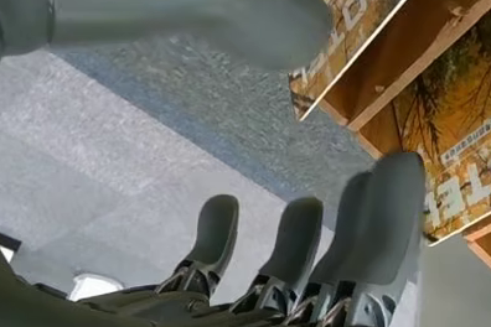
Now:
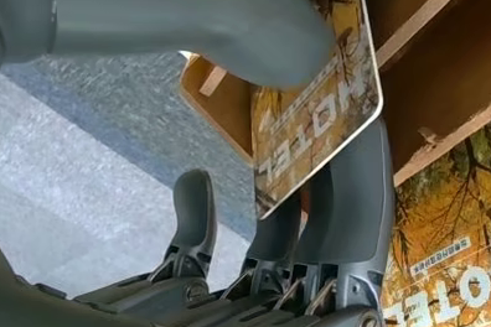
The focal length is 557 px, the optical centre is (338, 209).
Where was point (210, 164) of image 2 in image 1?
[229, 114]
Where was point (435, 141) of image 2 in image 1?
[461, 13]
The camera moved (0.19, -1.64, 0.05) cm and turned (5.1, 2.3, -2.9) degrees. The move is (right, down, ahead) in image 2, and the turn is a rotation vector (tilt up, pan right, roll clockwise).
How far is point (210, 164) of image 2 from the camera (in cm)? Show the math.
In image 1: (229, 114)
Lens distortion: small
Without the rotation = (229, 114) rotated by (-5.1, -2.3, 2.9) degrees = (211, 158)
Parallax in y = 158 - 164 = -6 px, too small to triangulate
Estimated depth ≈ 125.0 cm
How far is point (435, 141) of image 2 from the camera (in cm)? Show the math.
In image 1: (461, 13)
Lens distortion: small
Without the rotation = (461, 13) rotated by (-5.1, -2.3, 2.9) degrees = (443, 74)
Parallax in y = 74 - 141 = -67 px
Pixels from centre = 74 - 209 = -135 px
Depth = (focal length * move down - pixels from centre * move ahead) / parallax = (557 * (-1.64) - (-135) * 0.05) / (-67) = (-913.48 - (-6.75)) / (-67) = -906.73 / (-67) = 13.5 cm
